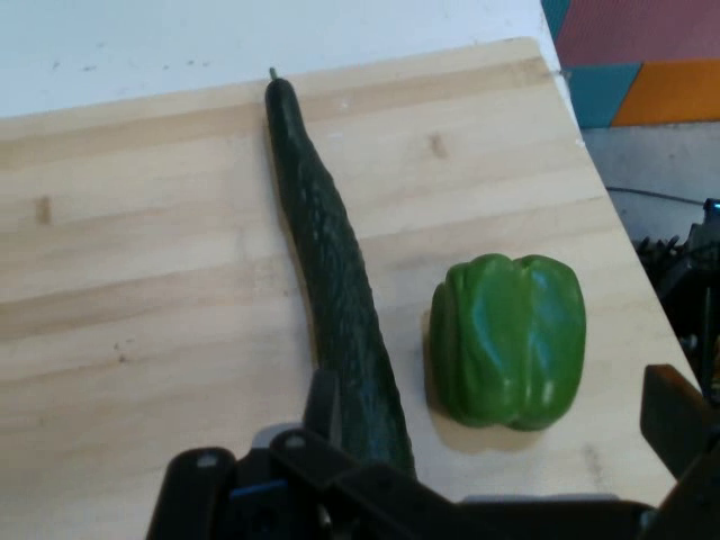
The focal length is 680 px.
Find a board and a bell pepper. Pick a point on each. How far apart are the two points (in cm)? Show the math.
Board: at (146, 281), depth ≈ 39.6 cm
Bell pepper: at (509, 340), depth ≈ 32.2 cm
Offset in the image plane ≈ 19.6 cm
Depth offset = 39.6 − 32.2 = 7.4 cm
Total distance = √(offset in the image plane² + depth offset²) = √(19.6² + 7.4²) = 21.0 cm
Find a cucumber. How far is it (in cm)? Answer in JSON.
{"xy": [332, 270], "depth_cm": 36.4}
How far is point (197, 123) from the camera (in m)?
0.45
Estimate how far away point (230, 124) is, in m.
0.45
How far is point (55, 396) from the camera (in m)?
0.36
